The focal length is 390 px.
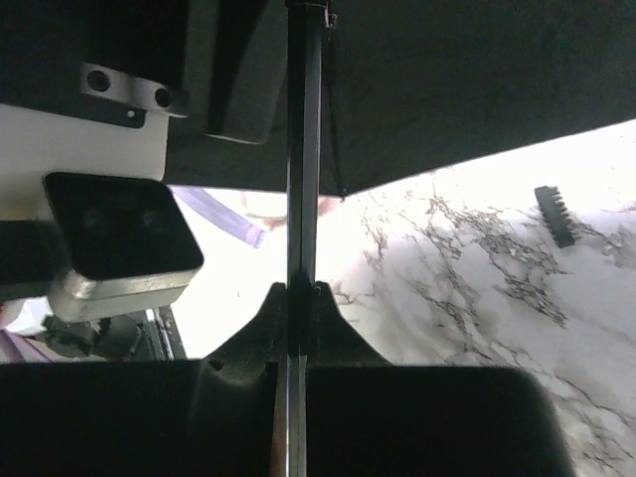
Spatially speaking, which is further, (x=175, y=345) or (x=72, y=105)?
(x=175, y=345)

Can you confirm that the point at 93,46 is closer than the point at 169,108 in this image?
Yes

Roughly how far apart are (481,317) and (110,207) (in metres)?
0.373

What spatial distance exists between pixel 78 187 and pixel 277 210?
1.541 ft

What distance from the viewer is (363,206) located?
53.1 cm

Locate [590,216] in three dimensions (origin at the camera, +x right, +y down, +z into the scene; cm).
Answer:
(28.6, -2.6, 40.8)

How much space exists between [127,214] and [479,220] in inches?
16.23

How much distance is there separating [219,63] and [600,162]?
0.459m

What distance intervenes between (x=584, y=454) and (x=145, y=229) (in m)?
0.379

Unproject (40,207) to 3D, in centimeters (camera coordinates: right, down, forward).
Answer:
(-8.1, -1.0, 11.1)

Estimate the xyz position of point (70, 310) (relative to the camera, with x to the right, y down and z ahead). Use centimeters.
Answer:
(-6.9, 1.9, 10.7)

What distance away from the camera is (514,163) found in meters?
0.474

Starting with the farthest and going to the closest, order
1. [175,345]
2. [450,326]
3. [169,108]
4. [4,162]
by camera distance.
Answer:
[175,345] → [450,326] → [169,108] → [4,162]

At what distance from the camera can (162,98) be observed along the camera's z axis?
13.1 centimetres

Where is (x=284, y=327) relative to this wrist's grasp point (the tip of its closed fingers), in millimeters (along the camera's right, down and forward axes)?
(-3, 3, -47)

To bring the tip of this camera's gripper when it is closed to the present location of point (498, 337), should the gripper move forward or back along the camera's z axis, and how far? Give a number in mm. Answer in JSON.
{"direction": "forward", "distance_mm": 236}

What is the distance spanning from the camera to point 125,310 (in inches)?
4.83

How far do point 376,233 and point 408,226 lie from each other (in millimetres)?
42

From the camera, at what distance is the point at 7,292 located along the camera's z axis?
0.099 meters

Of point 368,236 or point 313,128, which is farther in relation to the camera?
point 368,236

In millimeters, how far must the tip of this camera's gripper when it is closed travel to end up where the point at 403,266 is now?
332

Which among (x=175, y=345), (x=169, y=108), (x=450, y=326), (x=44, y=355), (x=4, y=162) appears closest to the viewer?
(x=4, y=162)

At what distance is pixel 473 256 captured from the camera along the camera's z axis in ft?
1.429

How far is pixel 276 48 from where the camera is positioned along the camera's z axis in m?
0.134

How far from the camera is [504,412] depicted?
31 mm

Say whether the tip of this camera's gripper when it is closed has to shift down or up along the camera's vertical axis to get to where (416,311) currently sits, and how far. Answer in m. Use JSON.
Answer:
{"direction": "down", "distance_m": 0.059}

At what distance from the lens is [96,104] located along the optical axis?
0.113 m
